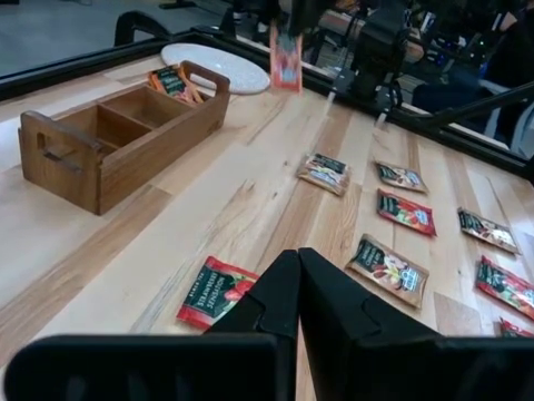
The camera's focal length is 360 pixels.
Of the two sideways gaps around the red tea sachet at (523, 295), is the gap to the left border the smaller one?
No.
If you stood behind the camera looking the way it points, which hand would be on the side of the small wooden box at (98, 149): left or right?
Left.
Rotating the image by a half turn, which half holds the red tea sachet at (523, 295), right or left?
Left.
